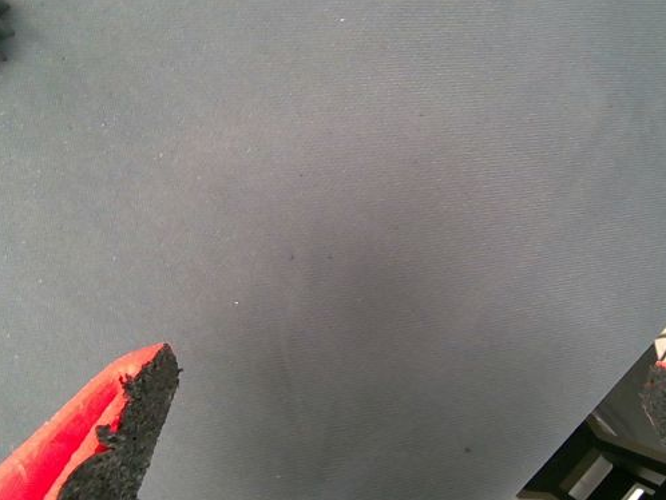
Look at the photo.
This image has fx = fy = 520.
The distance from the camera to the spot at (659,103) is 20.2 centimetres.
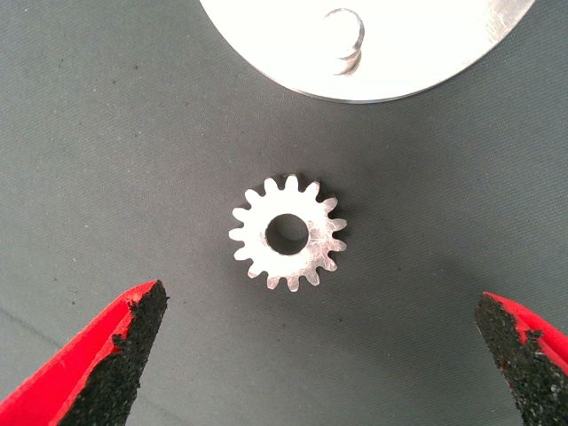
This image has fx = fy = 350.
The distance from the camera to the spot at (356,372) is 15.2 centimetres.
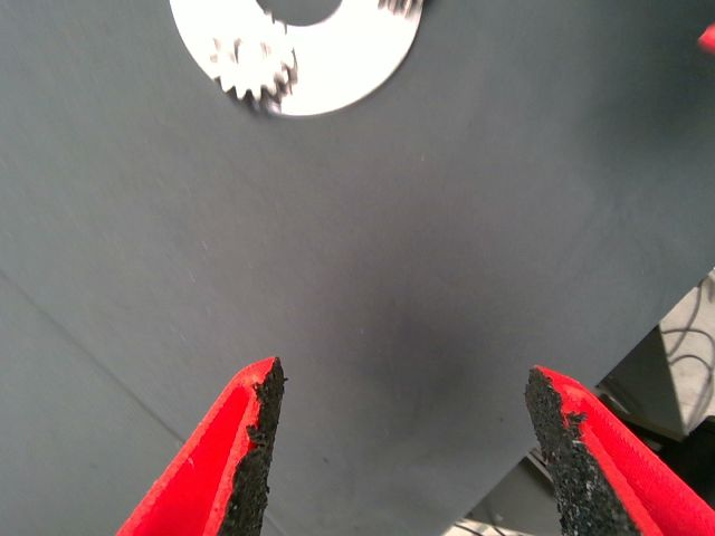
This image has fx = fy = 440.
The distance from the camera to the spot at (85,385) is 24.1 centimetres.
